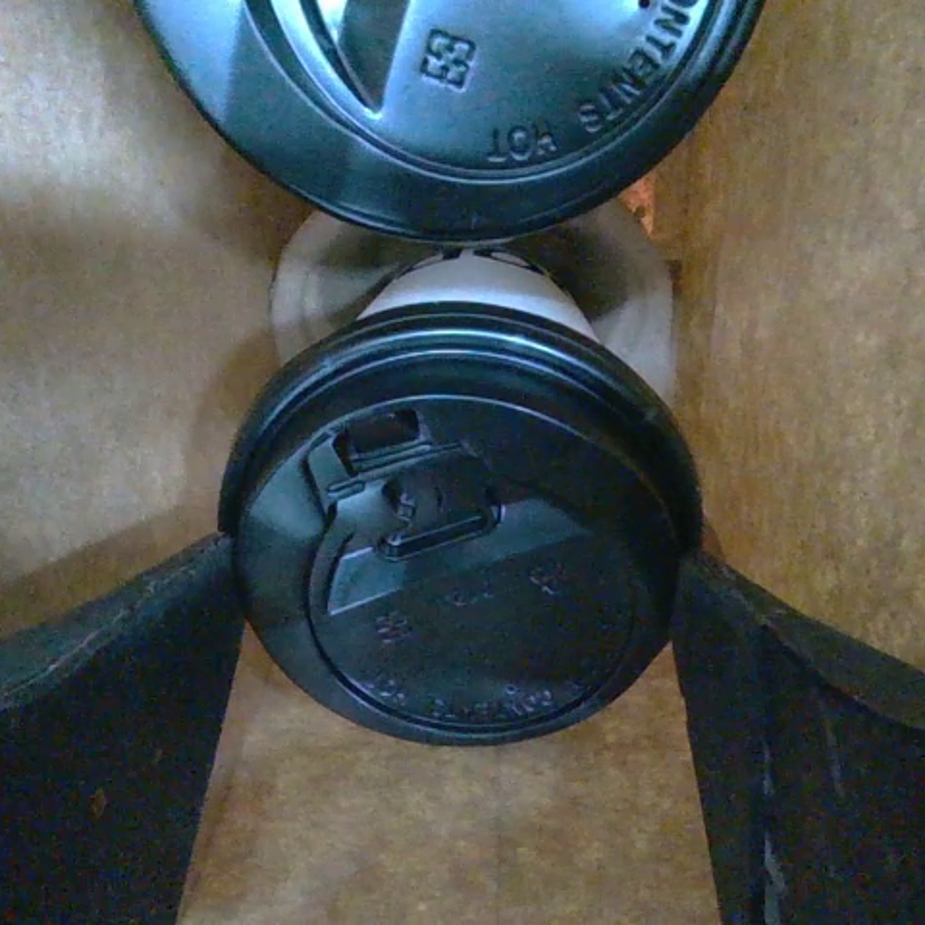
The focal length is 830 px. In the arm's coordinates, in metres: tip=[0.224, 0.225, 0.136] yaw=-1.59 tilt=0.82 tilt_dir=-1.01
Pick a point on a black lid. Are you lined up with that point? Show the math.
Black lid: pixel (459, 509)
Spot straight below the gripper: (456, 557)
Error right in the image: about -0.007 m
Error up in the image: about 0.017 m
Image right, in the arm's axes = (cos(yaw), sin(yaw)) = (cos(-1.59), sin(-1.59)) = (-0.019, -1.000)
Image up, in the arm's axes = (-sin(yaw), cos(yaw)) = (1.000, -0.019)
Move = error right * image right + error up * image up = -0.007 * (-0.019, -1.000) + 0.017 * (1.000, -0.019) = (0.017, 0.007) m
New position = tip + move = (0.224, 0.225) + (0.017, 0.007) = (0.241, 0.232) m
Distance to move = sqrt(0.017^2 + 0.007^2) = 0.018 m
Lined up (within 0.02 m)? 0.018 < 0.02, so yes
